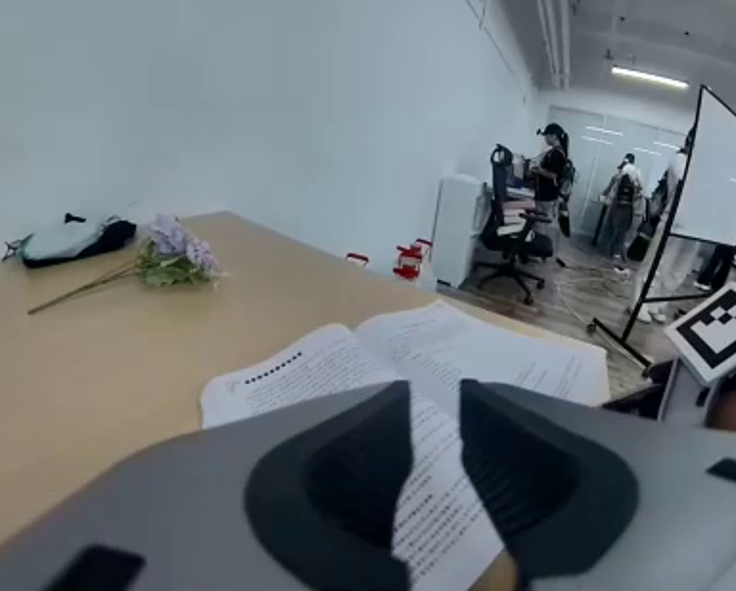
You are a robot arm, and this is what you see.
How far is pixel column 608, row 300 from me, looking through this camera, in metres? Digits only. 2.11
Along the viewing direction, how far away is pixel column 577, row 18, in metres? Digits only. 2.32
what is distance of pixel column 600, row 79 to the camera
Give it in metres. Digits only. 2.81
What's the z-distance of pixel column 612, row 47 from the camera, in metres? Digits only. 2.36
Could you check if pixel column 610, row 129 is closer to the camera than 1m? No.
